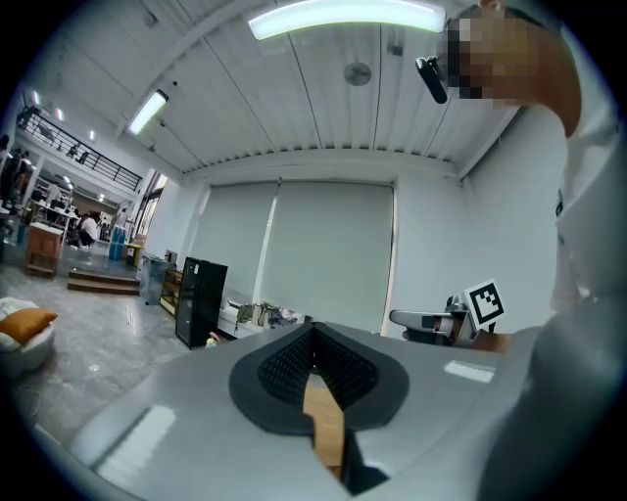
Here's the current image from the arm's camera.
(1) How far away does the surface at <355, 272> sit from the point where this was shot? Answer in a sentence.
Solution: That's 5.8 feet.
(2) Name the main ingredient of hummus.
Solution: Chickpeas
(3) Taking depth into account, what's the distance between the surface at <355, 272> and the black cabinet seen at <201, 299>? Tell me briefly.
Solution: Estimated: 6.1 feet.
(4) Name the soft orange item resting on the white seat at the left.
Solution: A cushion
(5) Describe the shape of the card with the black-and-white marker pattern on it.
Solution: The card is square and tilted at an angle.
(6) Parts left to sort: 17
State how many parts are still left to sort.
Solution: 17 parts
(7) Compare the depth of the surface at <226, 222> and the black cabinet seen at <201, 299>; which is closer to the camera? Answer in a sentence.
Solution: Pretty sure it's the black cabinet seen at <201, 299>.
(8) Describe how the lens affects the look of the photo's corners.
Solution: The wide fisheye lens leaves the corners dark and bends the lines near the edges.
